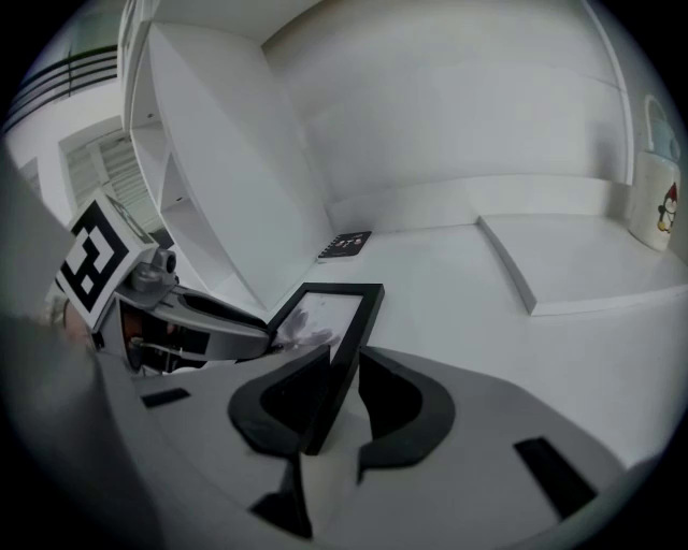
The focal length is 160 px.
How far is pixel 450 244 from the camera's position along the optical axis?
205 mm

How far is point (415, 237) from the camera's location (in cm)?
25.3

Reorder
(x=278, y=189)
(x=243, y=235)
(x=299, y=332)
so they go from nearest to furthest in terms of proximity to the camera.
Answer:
(x=299, y=332)
(x=243, y=235)
(x=278, y=189)

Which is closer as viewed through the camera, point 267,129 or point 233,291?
point 267,129

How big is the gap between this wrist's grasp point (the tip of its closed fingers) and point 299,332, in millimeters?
61

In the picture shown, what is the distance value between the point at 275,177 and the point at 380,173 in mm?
187

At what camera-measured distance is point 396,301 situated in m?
0.158

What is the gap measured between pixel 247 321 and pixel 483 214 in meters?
0.364

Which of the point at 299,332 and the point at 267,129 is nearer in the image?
the point at 299,332

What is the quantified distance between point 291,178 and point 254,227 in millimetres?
120

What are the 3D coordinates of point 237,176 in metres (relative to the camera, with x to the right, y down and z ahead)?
(-0.138, -0.122, 0.170)

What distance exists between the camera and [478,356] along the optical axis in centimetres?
8.6

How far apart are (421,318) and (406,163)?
265mm

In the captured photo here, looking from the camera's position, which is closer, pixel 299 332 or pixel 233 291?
pixel 299 332

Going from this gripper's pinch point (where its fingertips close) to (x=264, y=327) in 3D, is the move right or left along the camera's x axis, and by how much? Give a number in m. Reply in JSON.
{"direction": "left", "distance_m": 0.076}

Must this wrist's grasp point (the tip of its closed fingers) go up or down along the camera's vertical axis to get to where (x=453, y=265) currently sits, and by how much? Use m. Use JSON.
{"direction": "up", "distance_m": 0.059}

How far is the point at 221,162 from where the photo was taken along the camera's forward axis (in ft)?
0.491

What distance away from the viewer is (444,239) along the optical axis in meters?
0.221

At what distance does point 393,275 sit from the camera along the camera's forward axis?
193 mm

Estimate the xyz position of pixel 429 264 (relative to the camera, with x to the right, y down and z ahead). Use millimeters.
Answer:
(105, -8, 186)

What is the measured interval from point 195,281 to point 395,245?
475 millimetres

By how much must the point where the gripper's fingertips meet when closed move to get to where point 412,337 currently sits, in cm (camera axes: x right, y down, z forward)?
(6.2, 0.1, 1.3)

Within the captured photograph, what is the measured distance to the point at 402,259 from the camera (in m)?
0.215

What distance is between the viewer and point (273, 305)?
0.221 m

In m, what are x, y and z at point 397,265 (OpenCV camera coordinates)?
(0.070, -0.007, 0.206)

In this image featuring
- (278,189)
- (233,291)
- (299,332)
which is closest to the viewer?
(299,332)

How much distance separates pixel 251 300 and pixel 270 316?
0.079 metres
